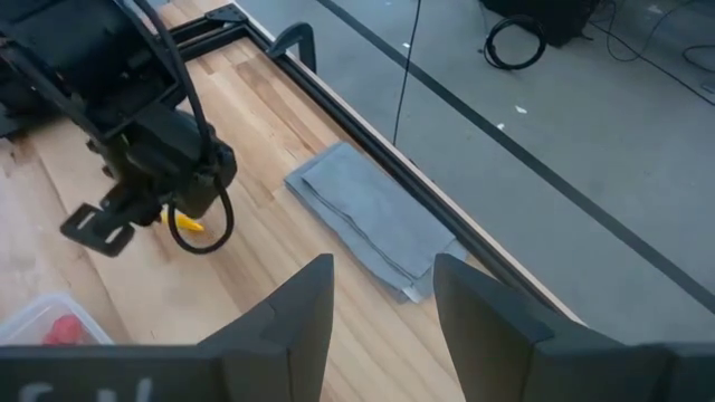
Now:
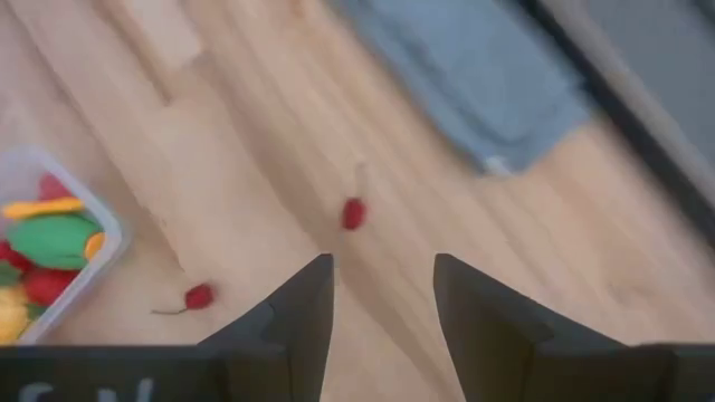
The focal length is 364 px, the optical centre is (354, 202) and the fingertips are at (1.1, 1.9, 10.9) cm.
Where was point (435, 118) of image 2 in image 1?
[368, 267]
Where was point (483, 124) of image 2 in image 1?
[399, 266]
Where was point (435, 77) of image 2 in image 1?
[365, 238]
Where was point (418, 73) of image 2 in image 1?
[353, 235]
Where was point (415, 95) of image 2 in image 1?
[352, 249]
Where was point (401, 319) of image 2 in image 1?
out of view
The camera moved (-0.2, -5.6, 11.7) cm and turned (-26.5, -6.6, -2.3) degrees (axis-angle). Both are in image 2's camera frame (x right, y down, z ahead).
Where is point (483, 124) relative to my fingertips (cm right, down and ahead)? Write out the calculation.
Same point in image 1: (399, 266)
Lens distortion: small
Without the rotation = (399, 266) rotated by (26.5, 6.6, 2.3) degrees = (446, 96)
Disparity in x = 446 − 483 = -37 px
Pixels from centre = 446 − 354 = 92 px
Depth = (focal length × move right − pixels from centre × move ahead) / disparity = (364 × (-0.2) − 92 × 11.7) / (-37) = (-72.8 − 1076.4) / (-37) = -1149.2 / (-37) = 31.1 cm
Right of the camera = (x − centre x) × depth / focal length = (483 − 354) × 31.1 / 364 = 11.0 cm
Down from the camera = (y − centre y) × depth / focal length = (124 − 202) × 31.1 / 364 = -6.7 cm
Offset = (right, down, depth) − fingertips = (11.0, -6.7, 31.1) − (1.1, 1.9, 10.9) = (9.9, -8.6, 20.2) cm
If I closed now, would that point be between the fingertips? no
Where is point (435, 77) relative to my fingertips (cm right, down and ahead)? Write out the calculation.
Same point in image 1: (365, 238)
Lens distortion: small
Without the rotation = (365, 238) rotated by (26.5, 6.6, 2.3) degrees = (412, 64)
Disparity in x = 412 − 435 = -23 px
Pixels from centre = 412 − 354 = 58 px
Depth = (focal length × move right − pixels from centre × move ahead) / disparity = (364 × (-0.2) − 58 × 11.7) / (-23) = (-72.8 − 678.6) / (-23) = -751.4 / (-23) = 32.7 cm
Right of the camera = (x − centre x) × depth / focal length = (435 − 354) × 32.7 / 364 = 7.3 cm
Down from the camera = (y − centre y) × depth / focal length = (77 − 202) × 32.7 / 364 = -11.2 cm
Offset = (right, down, depth) − fingertips = (7.3, -11.2, 32.7) − (1.1, 1.9, 10.9) = (6.2, -13.1, 21.8) cm
If I closed now, would that point be between the fingertips? no
